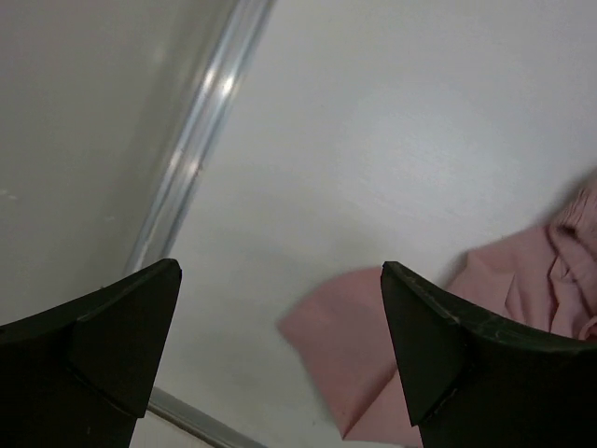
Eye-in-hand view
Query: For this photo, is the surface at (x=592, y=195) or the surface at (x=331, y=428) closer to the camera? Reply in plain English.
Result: I'd say the surface at (x=592, y=195).
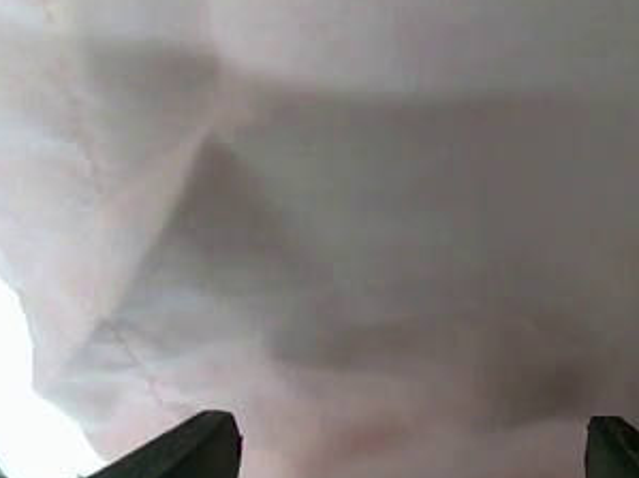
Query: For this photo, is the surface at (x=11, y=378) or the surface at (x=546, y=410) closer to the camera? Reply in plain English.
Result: I'd say the surface at (x=546, y=410).
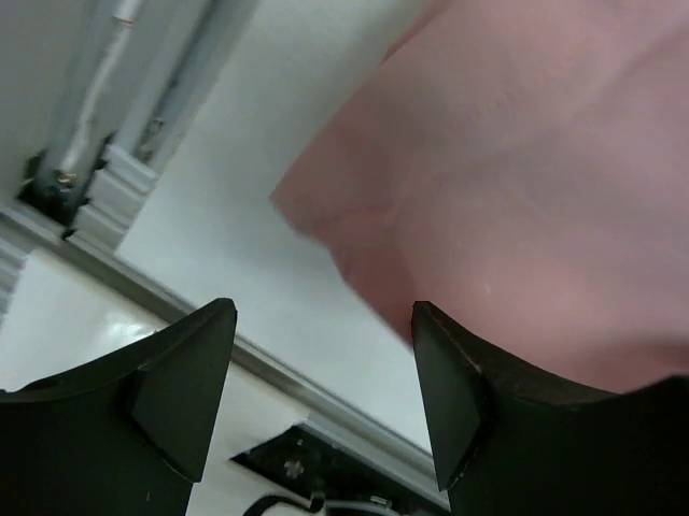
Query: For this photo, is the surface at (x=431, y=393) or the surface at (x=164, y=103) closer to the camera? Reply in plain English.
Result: I'd say the surface at (x=431, y=393).
